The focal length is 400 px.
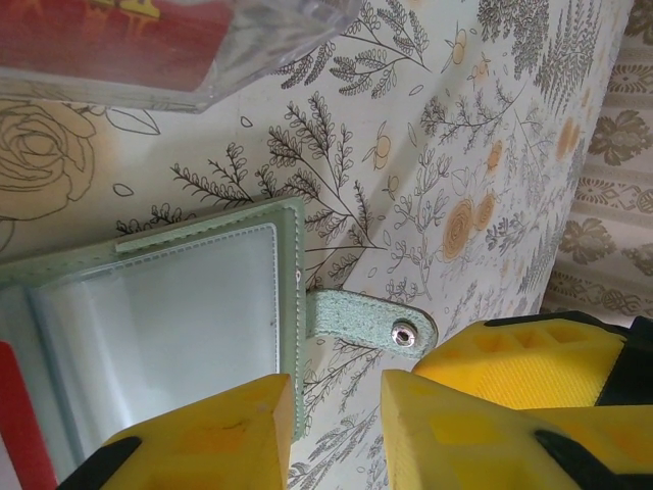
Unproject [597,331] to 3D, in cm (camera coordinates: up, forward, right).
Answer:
(-2.7, 12.3, 8.4)

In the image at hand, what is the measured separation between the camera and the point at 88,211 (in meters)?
0.087

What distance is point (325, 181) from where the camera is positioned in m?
0.143

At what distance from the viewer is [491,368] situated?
11.4 centimetres

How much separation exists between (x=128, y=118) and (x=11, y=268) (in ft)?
0.126

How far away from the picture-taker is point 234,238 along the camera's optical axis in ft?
0.378

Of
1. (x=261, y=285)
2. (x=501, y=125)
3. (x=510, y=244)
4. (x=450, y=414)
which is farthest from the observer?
(x=510, y=244)

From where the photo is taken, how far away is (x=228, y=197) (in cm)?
11.4

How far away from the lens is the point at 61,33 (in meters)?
0.061

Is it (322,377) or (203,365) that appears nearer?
(203,365)

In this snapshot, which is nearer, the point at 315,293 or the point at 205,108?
the point at 205,108

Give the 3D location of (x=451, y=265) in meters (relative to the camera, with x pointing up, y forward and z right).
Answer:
(-0.013, 0.259, 0.079)

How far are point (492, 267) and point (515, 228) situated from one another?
0.155ft

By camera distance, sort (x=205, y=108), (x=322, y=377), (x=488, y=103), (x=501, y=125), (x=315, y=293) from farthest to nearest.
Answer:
1. (x=501, y=125)
2. (x=488, y=103)
3. (x=322, y=377)
4. (x=315, y=293)
5. (x=205, y=108)

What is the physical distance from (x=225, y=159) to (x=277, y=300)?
51 millimetres

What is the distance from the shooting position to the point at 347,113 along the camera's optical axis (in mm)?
140

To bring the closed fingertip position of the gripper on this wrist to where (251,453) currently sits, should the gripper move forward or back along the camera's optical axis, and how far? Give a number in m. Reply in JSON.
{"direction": "back", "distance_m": 0.034}

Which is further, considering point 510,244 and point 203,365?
point 510,244

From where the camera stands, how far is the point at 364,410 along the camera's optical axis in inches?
8.91

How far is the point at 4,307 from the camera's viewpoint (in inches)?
3.03

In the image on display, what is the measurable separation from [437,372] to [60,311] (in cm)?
9.7

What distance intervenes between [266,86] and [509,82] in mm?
189

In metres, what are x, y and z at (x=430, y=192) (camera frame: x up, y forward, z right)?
(0.027, 0.206, 0.052)

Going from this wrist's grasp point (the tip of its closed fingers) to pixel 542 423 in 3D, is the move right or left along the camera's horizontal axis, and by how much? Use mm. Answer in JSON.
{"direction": "right", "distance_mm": 34}

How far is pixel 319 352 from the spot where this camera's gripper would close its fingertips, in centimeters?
8.1

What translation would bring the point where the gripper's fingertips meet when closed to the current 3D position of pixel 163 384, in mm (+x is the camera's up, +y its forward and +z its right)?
(-4, 14, -47)

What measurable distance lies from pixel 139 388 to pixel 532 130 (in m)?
0.310
